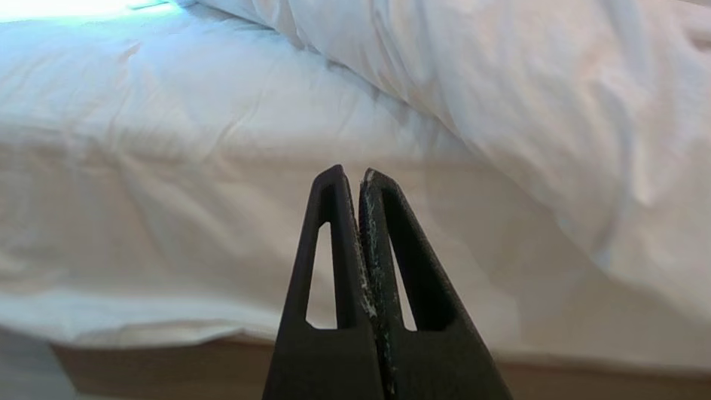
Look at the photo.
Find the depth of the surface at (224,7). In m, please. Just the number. 0.559
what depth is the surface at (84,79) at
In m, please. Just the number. 0.459
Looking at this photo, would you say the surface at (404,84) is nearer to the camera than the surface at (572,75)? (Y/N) N.
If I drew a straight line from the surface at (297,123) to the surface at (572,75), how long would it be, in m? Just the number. 0.219
